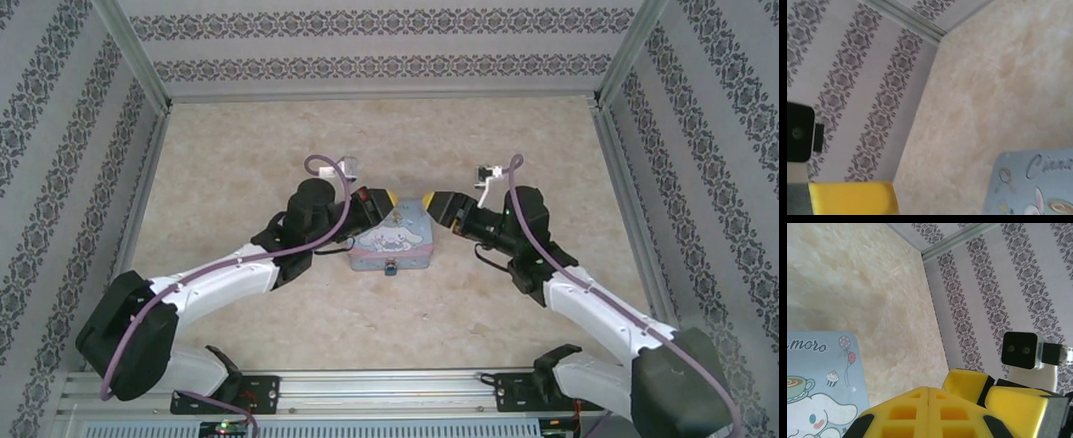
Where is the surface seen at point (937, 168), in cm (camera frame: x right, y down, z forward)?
(1.4, 11.7, 56.1)

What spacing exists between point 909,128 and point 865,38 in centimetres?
27.0

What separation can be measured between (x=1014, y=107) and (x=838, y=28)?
555 millimetres

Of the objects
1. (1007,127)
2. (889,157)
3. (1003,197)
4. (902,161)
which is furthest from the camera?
(889,157)

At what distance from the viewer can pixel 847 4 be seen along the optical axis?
818 mm

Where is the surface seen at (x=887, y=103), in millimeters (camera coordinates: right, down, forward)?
(-117, -11, 831)

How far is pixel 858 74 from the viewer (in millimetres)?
808

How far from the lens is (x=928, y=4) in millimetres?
817

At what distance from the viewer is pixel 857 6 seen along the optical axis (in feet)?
2.72

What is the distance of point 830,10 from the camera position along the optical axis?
2.616 ft

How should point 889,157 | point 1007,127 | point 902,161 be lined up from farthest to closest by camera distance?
point 889,157, point 902,161, point 1007,127

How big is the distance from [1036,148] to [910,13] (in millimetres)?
627

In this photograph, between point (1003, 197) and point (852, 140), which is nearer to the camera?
point (1003, 197)

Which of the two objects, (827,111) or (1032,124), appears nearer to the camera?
(1032,124)

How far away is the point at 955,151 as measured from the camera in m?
0.53

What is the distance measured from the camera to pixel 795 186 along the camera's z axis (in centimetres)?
15.2

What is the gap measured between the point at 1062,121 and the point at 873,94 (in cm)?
57.2

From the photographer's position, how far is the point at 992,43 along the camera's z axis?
1.879 ft

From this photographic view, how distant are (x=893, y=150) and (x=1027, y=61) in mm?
481

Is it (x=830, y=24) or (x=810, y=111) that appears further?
(x=830, y=24)

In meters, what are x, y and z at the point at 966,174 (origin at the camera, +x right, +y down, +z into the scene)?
(0.059, 0.108, 0.468)

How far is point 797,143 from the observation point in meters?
0.21

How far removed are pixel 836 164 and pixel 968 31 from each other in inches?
18.12
